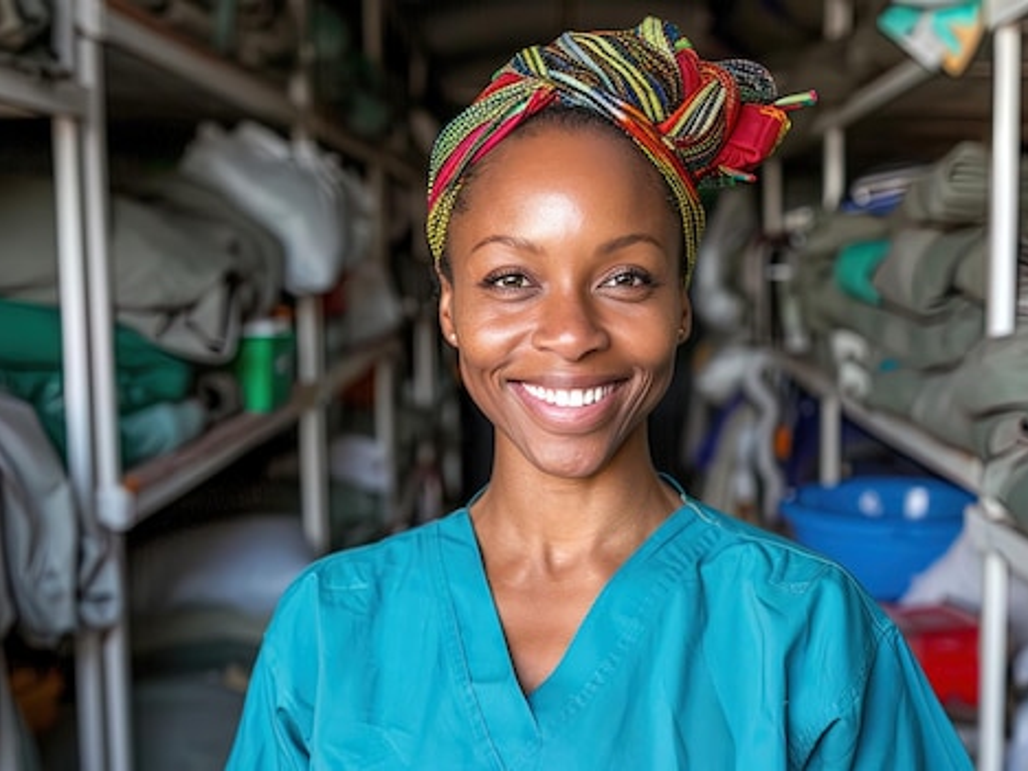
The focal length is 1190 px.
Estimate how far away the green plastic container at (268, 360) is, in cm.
209.2
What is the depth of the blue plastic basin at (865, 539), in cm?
210.4
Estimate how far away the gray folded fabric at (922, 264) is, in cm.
190.1
